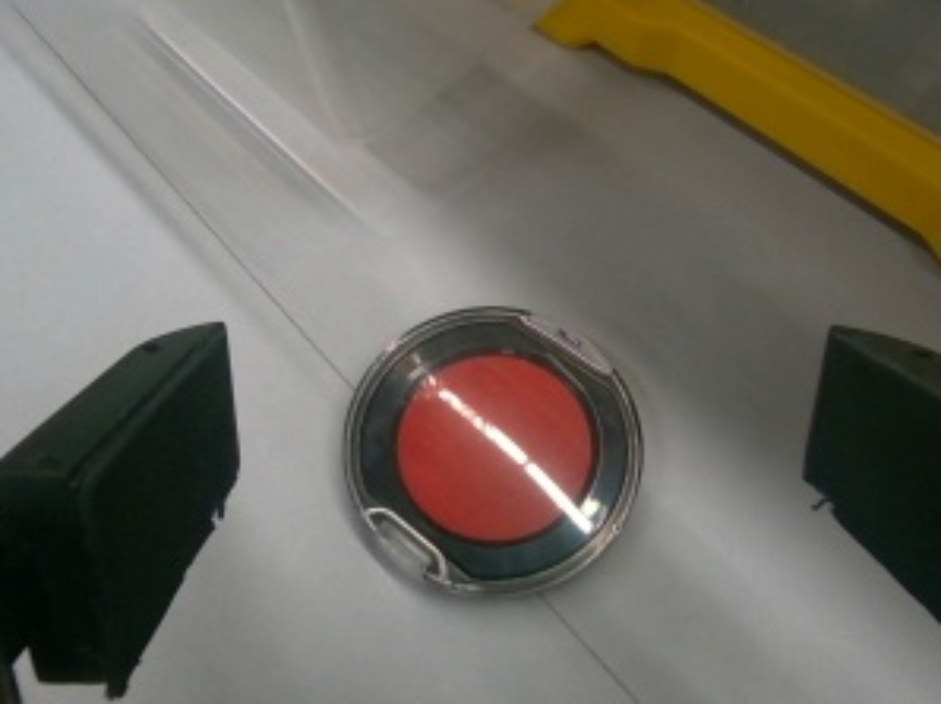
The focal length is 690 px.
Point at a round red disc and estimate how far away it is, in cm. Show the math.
Pixel: (497, 453)
Endpoints: (399, 448), (592, 448)
Apparent size = 592 - 399 = 193 px
Physical size ≈ 4.0 cm
Depth = focal length * physical size / apparent size = 690 * 4.0 / 193 = 14.3 cm
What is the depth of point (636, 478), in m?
0.138
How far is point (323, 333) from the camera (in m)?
0.168
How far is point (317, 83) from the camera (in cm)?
15.3
